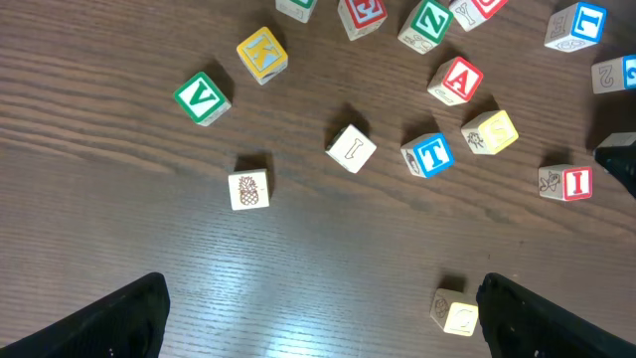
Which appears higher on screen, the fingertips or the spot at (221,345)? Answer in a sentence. In the 2D image, the fingertips appear higher than the spot at (221,345).
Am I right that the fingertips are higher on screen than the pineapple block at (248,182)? No.
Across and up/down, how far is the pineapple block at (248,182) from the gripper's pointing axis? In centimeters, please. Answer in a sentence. Shift 5.8 cm to the left and 4.6 cm down.
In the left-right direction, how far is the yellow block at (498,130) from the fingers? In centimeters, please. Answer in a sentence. My estimate is 15.8 cm to the right.
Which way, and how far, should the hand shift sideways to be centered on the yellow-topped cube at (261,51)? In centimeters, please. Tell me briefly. 4.6 cm to the left, roughly.
